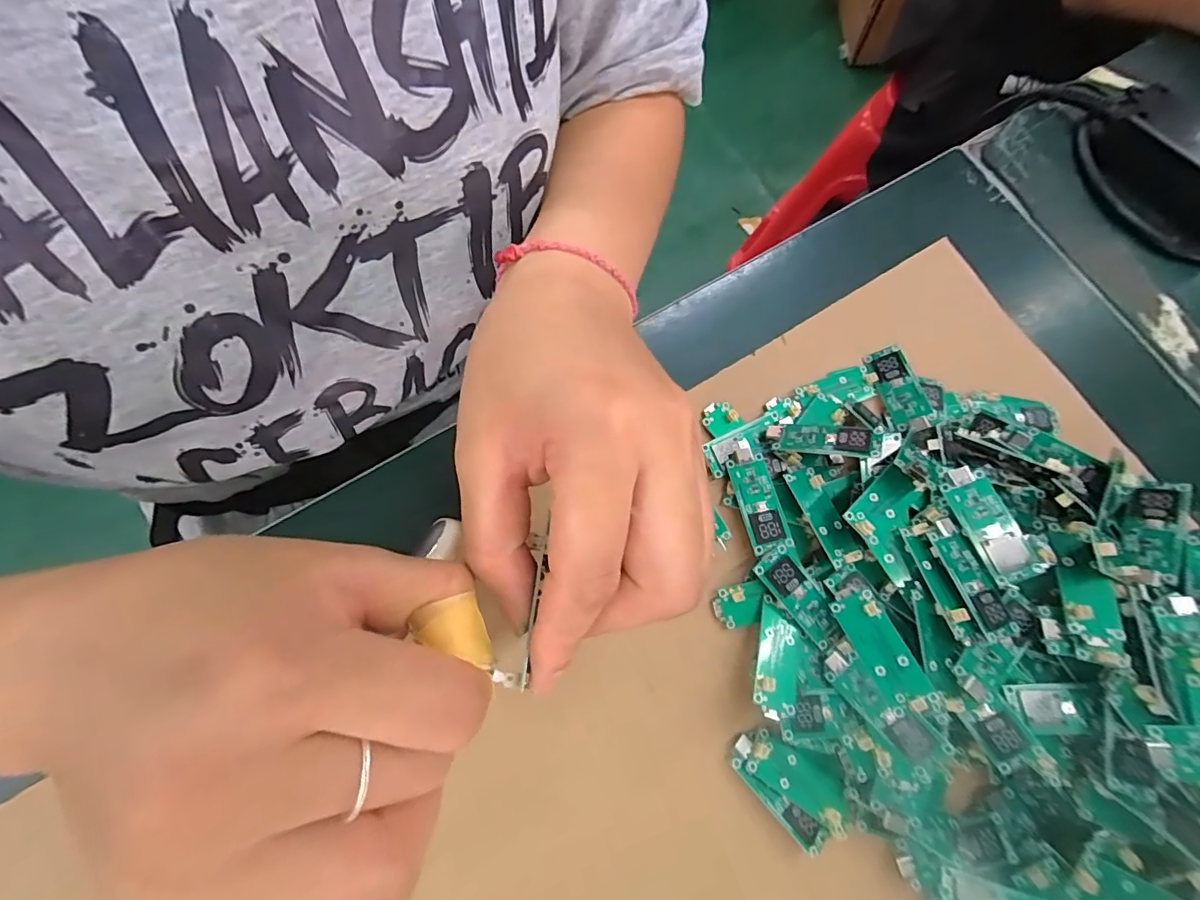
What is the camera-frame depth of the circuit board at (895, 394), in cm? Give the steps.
Opposite edges: (875, 352), (910, 427)
Real size across the view ≈ 4.5 cm
Apparent size = √((910 - 875)² + (427 - 352)²) = 83 px
Focal length ≈ 510 px
Distance from the camera = focal length × real size / apparent size = 510 × 4.5 / 83 = 27.7 cm
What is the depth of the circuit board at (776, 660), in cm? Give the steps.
Opposite edges: (777, 606), (771, 720)
Real size across the view ≈ 5.0 cm
Apparent size = √((777 - 771)² + (720 - 606)²) = 114 px
Distance from the camera = focal length × real size / apparent size = 510 × 5.0 / 114 = 22.4 cm
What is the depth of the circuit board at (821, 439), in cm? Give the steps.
Opposite edges: (778, 435), (880, 443)
Real size across the view ≈ 5.0 cm
Apparent size = √((880 - 778)² + (443 - 435)²) = 102 px
Distance from the camera = focal length × real size / apparent size = 510 × 5.0 / 102 = 25.0 cm
